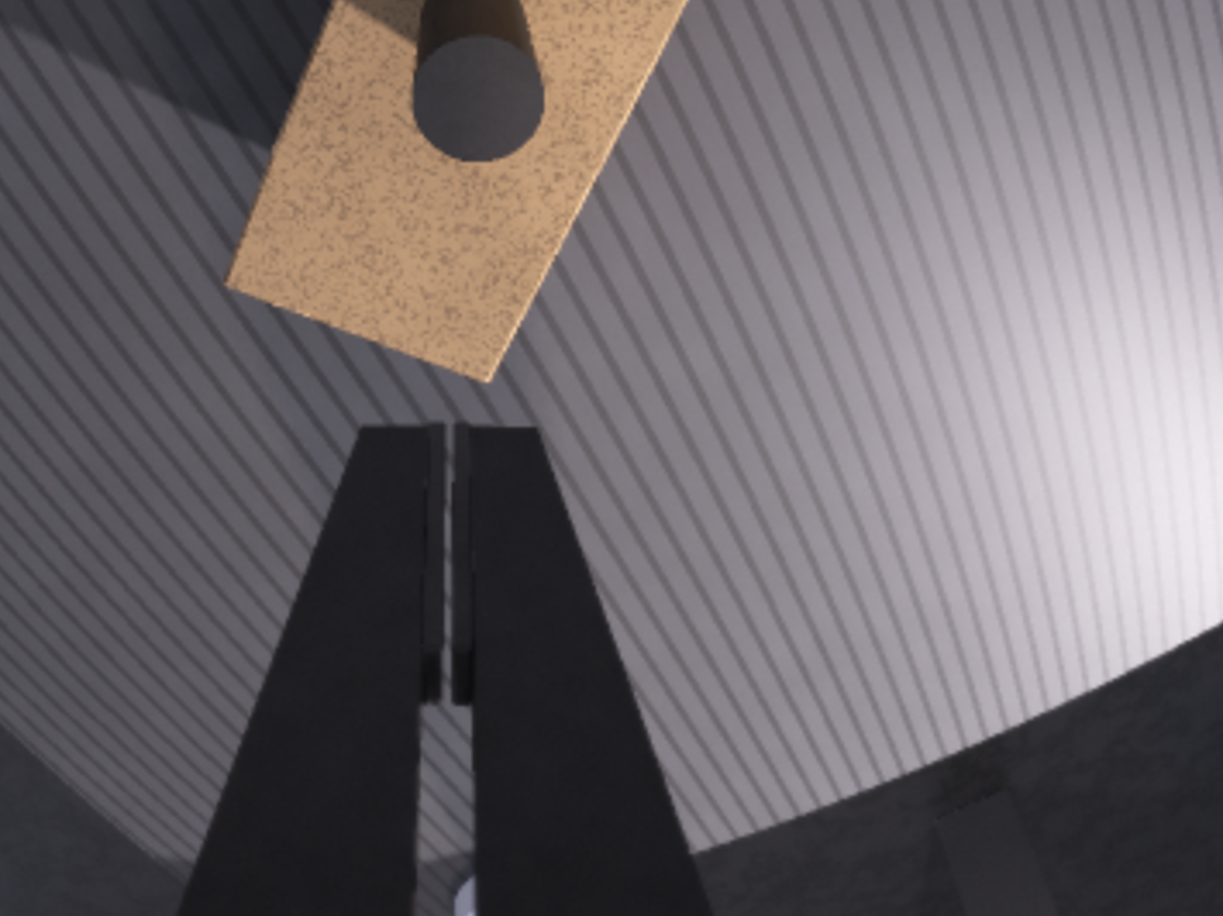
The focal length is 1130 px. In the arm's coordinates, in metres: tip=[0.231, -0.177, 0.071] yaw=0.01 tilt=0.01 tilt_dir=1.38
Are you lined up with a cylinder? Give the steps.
Cylinder: at (477, 70)
Going straight down, the gripper lands at: (450, 130)
Gap right in the picture ≈ 0.003 m
Gap up in the picture ≈ 0.024 m
Picture right, in the arm's axes = (cos(yaw), sin(yaw)) = (cos(0.01), sin(0.01)) = (1.000, 0.010)
Picture up, in the arm's axes = (-sin(yaw), cos(yaw)) = (-0.010, 1.000)
Move = gap right × picture right + gap up × picture up = 0.003 × (1.000, 0.010) + 0.024 × (-0.010, 1.000) = (0.003, 0.024) m
New position = tip + move = (0.231, -0.177) + (0.003, 0.024) = (0.234, -0.153) m
Distance to move = √(0.003² + 0.024²) = 0.024 m
Lined up (within 0.02 m)? 0.024 ≥ 0.02, so no
